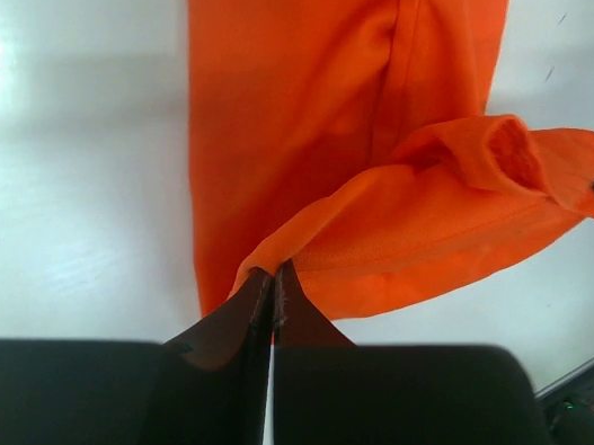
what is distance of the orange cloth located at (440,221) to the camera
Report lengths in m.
Around 0.179 m
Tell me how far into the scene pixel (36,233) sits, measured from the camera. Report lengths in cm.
Around 19.2 cm
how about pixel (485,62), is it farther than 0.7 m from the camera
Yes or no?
No
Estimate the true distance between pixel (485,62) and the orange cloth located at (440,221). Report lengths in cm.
Around 15.0 cm
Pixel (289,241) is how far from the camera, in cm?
Around 15.0 cm
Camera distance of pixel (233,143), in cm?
Around 21.6 cm
